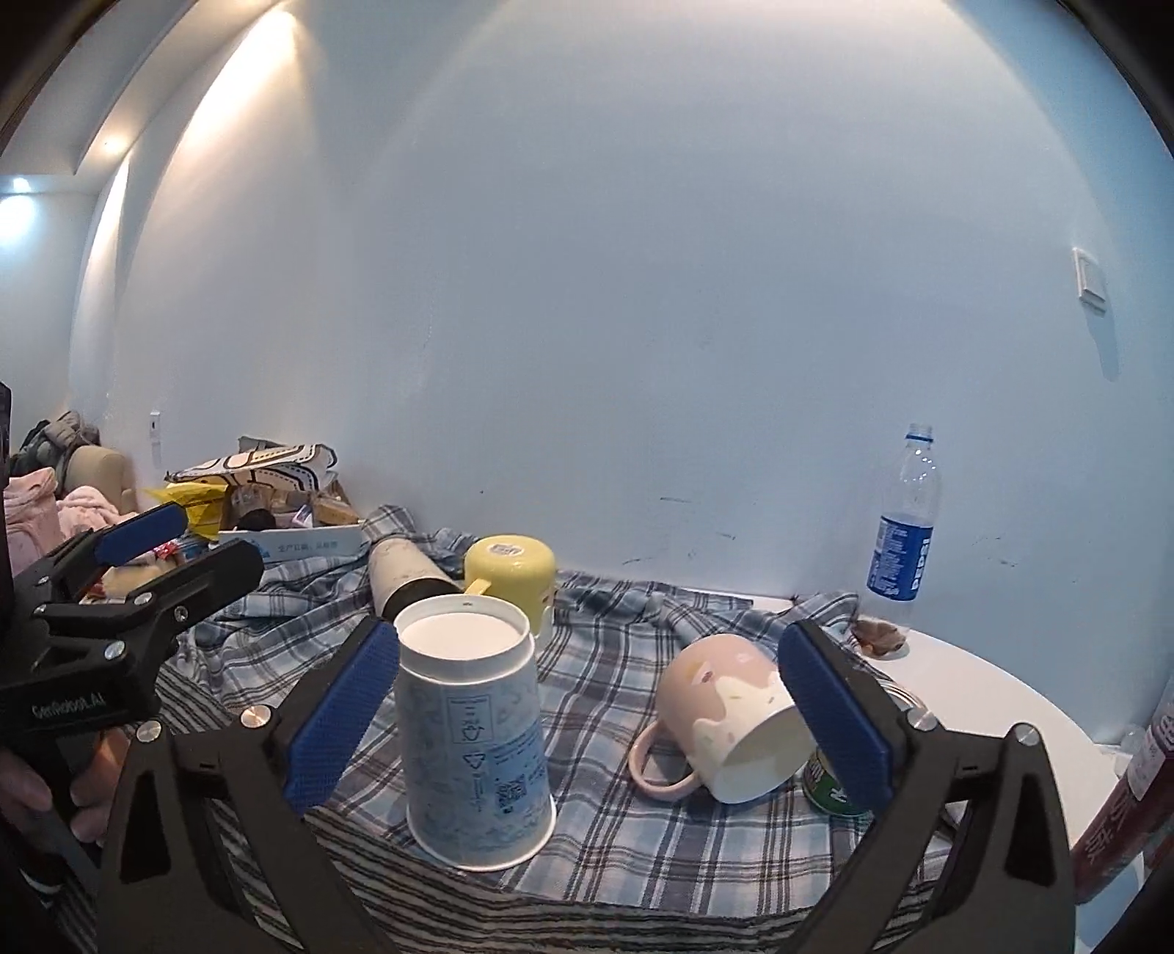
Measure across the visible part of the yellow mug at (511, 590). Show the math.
True size ≈ 7.7 cm
Edge pixels: (465, 587), (553, 593)
Apparent size = √((553 − 465)² + (593 − 587)²) = 88 px
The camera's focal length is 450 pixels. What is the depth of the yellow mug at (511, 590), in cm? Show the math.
Depth = focal length × true size ÷ apparent size = 450 × 7.7 ÷ 88 = 39.4 cm
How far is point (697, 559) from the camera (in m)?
0.545
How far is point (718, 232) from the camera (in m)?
0.461
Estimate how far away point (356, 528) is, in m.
0.485
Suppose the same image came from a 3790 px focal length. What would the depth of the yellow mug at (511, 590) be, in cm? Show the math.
Depth = focal length × true size ÷ apparent size = 3790 × 7.7 ÷ 88 = 331.6 cm
